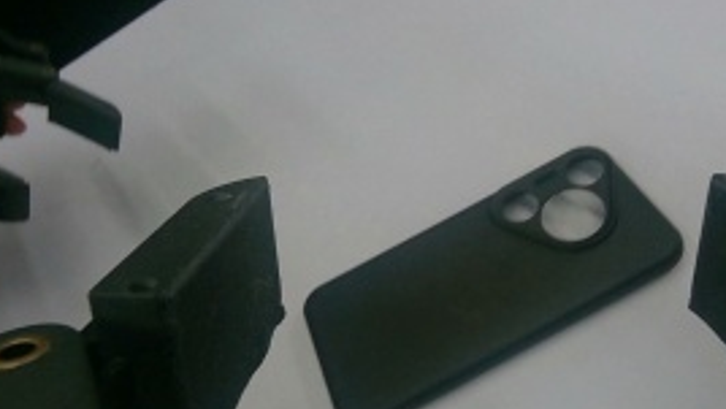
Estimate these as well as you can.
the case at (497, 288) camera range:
256mm
